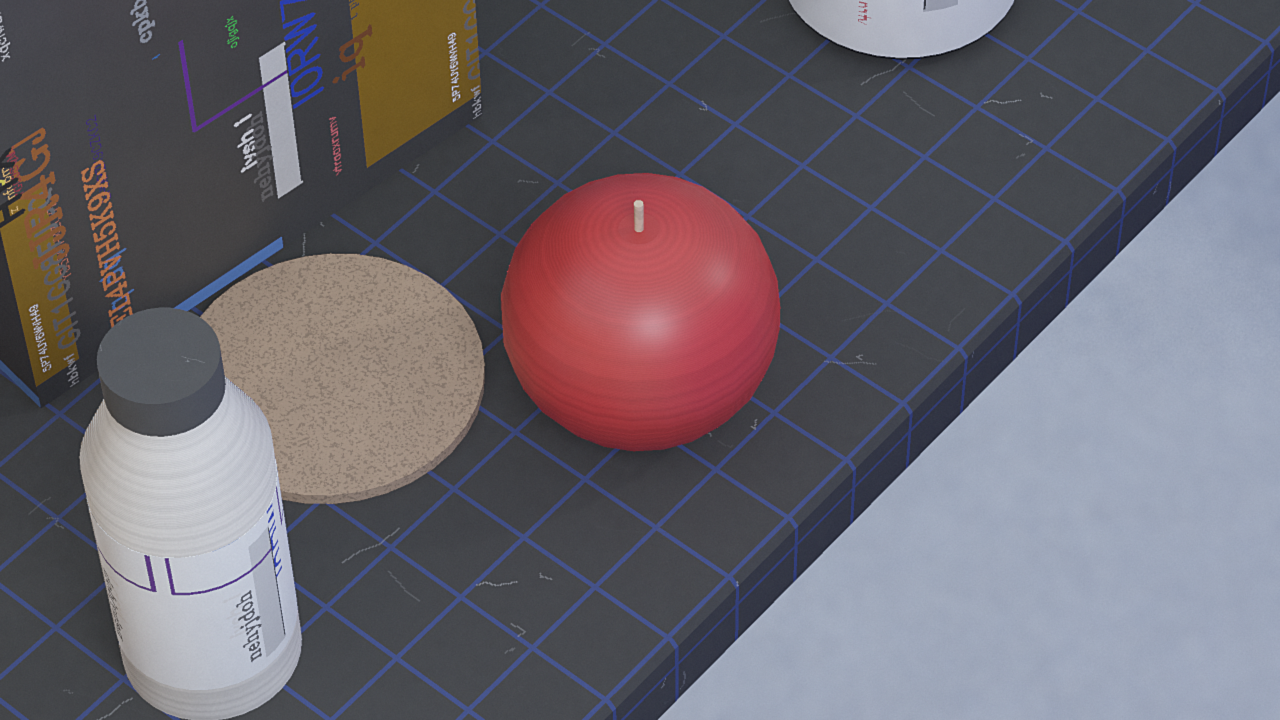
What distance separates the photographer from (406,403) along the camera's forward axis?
3.398ft

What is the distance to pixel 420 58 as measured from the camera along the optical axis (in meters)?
1.067

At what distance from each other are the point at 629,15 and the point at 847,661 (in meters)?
0.960

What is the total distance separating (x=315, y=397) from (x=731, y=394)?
124 millimetres

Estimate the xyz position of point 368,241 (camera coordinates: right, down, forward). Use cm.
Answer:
(-8.0, -3.5, 107.8)

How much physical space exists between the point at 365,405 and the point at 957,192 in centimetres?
19.0

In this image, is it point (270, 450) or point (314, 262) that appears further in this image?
point (314, 262)

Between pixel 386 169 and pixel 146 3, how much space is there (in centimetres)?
14.1

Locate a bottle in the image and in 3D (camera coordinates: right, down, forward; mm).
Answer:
(189,522), at (-111, 40, 907)

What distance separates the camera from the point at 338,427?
1.031 meters

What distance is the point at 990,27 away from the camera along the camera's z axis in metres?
1.120

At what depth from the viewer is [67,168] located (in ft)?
3.226

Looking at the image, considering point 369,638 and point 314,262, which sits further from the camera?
point 314,262

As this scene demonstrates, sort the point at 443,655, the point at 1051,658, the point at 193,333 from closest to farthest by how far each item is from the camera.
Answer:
the point at 193,333 → the point at 443,655 → the point at 1051,658

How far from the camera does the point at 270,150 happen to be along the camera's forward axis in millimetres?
1043

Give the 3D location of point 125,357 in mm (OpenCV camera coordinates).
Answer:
(-125, -1, 891)

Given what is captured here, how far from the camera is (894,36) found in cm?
110.8

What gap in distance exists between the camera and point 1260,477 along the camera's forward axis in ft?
6.958
